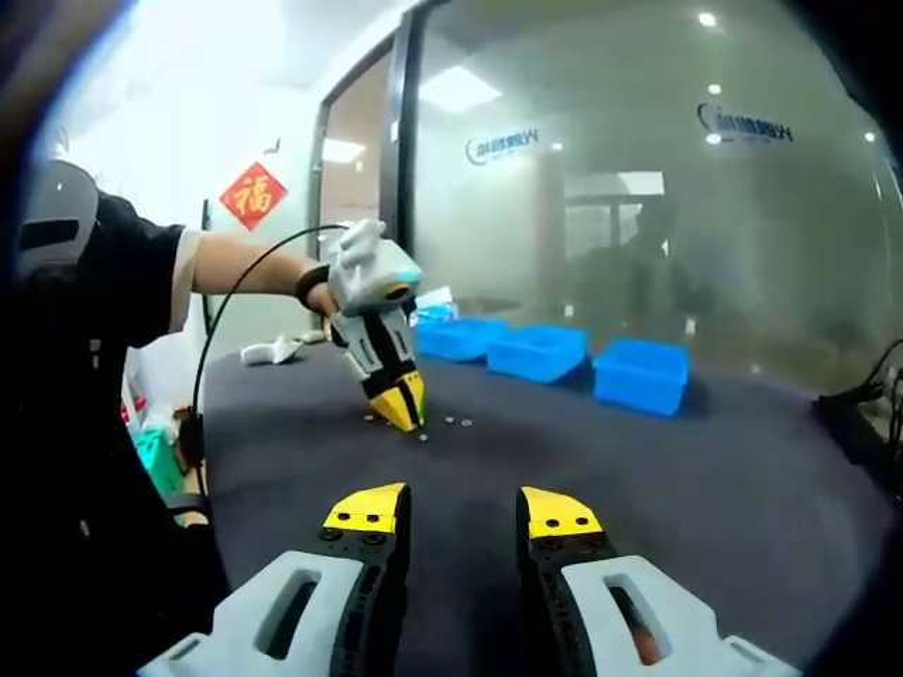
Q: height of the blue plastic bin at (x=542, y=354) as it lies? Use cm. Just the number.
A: 5
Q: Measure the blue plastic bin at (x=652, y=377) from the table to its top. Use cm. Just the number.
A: 5
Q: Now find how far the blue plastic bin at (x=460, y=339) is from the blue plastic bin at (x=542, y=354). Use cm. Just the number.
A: 16
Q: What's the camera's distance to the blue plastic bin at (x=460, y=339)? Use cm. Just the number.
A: 51
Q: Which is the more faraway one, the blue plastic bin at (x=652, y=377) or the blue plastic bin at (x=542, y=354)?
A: blue plastic bin at (x=542, y=354)
